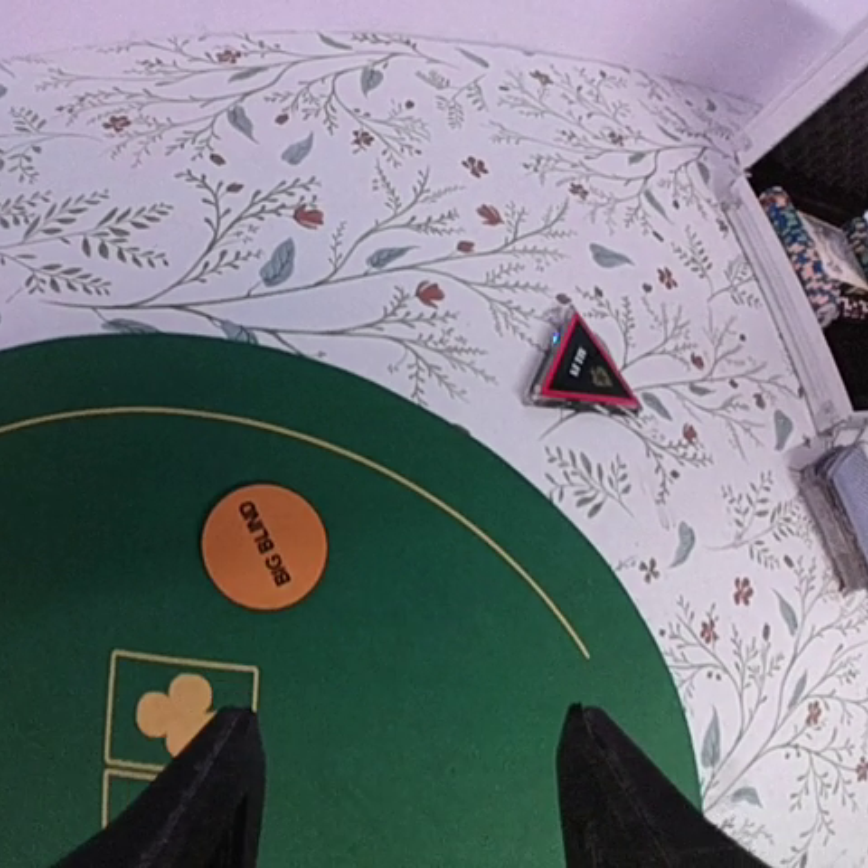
### Is the orange disc closer to the right or left edge of the photo?
A: right
B: left
B: left

### If the orange disc were pushed farther away from the gripper in the camera view, which side of the gripper would it end up on, left or right?
A: left
B: right
A: left

